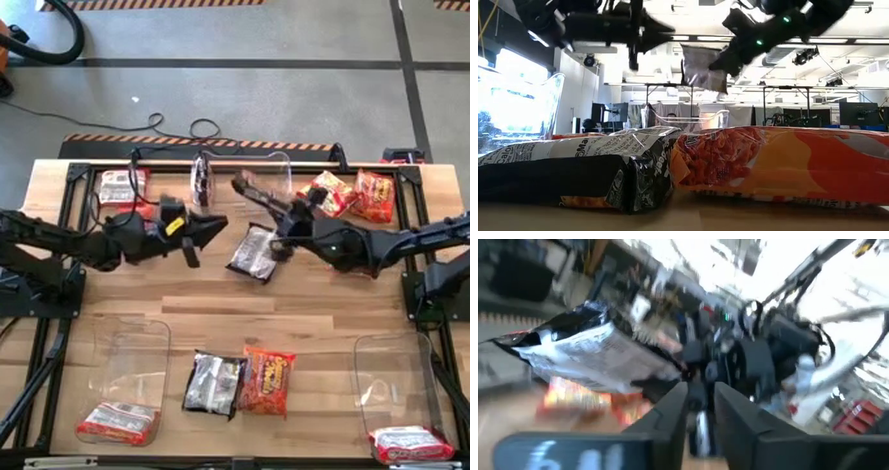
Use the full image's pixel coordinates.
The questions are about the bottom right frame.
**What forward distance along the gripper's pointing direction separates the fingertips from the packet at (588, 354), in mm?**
Approx. 50 mm.

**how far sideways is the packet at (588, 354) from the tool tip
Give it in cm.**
8.3 cm left or so.

